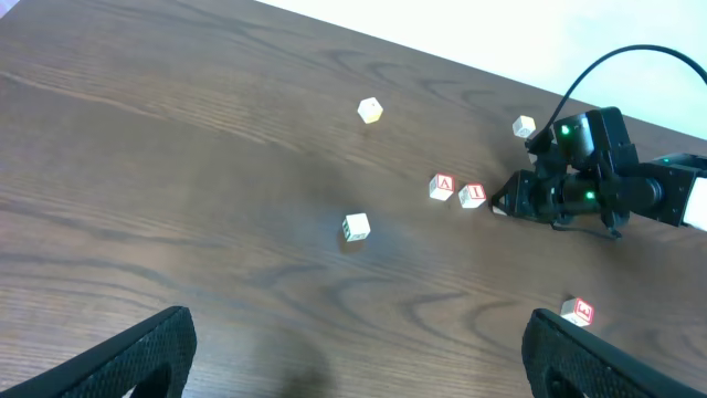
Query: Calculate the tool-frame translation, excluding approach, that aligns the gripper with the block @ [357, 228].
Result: Right: 0.1 centimetres; down: 19.0 centimetres.
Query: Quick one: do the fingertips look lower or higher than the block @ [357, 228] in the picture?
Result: Lower.
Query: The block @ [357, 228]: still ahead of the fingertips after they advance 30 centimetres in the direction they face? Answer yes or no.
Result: Yes.
